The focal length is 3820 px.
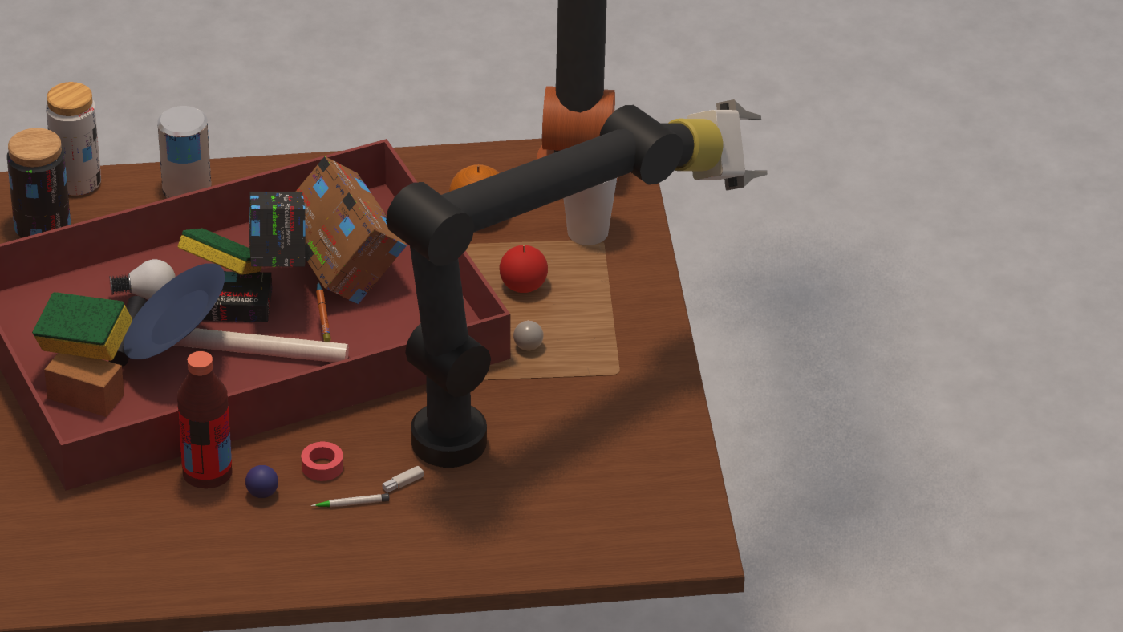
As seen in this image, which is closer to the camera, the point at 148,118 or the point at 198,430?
the point at 198,430

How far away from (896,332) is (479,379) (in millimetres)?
1734

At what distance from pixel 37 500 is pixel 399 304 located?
1.871ft

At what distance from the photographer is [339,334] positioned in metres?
4.919

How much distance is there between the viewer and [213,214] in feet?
16.594

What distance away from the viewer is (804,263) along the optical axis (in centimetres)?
641.3

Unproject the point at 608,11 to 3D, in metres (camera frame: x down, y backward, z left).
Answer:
(-0.555, -6.960, -0.085)

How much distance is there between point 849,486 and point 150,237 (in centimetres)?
143.0

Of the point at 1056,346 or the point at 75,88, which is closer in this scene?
the point at 75,88

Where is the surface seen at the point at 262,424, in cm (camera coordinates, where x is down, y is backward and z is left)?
(13.6, -476.9, 37.3)

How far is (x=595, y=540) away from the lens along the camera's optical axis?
463.4cm

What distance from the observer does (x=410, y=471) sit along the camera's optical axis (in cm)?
470.9

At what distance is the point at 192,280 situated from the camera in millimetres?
4878

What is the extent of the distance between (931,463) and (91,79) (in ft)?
5.696

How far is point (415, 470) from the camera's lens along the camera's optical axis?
15.454 ft

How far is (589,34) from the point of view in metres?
5.025

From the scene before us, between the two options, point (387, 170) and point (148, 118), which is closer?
point (387, 170)
